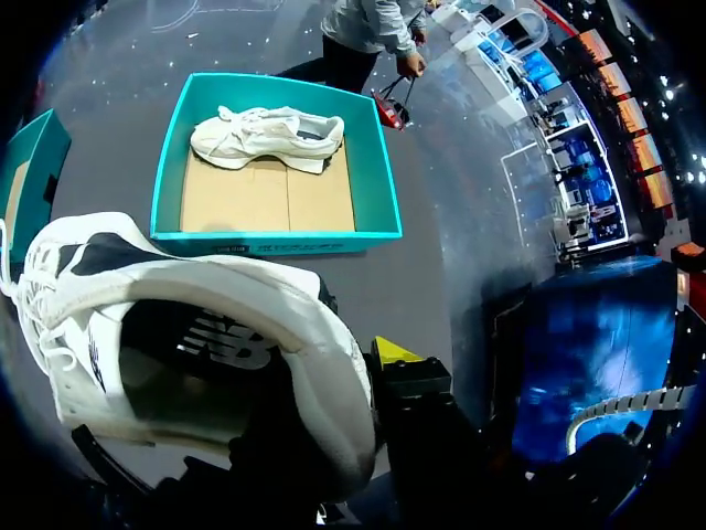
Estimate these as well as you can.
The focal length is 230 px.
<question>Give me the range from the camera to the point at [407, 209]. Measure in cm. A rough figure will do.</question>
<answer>59 centimeters</answer>
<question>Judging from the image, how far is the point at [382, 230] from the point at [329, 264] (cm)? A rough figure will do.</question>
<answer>13 centimeters</answer>
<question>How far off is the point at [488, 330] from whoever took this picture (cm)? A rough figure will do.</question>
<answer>201 centimeters</answer>
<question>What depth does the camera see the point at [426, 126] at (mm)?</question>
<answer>2171 millimeters</answer>
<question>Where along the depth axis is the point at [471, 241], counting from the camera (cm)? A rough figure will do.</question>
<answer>209 centimeters</answer>
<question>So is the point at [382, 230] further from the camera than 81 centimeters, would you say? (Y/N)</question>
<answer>N</answer>
